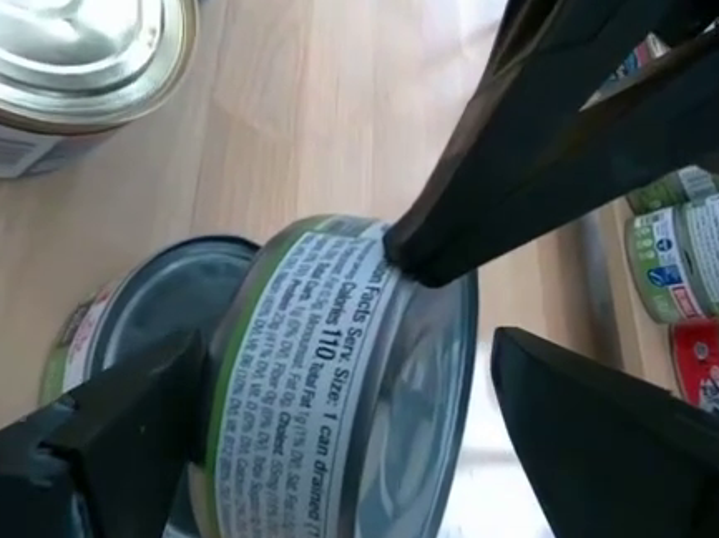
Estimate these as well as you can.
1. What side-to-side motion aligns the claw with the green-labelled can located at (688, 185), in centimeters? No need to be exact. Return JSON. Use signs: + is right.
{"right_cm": 28}
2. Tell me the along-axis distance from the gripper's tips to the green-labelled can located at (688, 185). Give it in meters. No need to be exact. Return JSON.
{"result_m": 0.30}
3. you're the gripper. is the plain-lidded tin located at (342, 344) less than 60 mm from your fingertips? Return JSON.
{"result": true}
